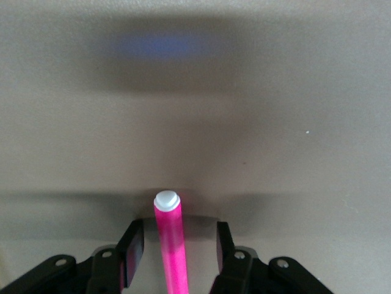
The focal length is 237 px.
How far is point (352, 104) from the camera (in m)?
0.125
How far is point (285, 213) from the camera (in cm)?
15.7
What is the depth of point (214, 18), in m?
0.105
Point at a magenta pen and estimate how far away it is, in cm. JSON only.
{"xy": [169, 241], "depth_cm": 14.7}
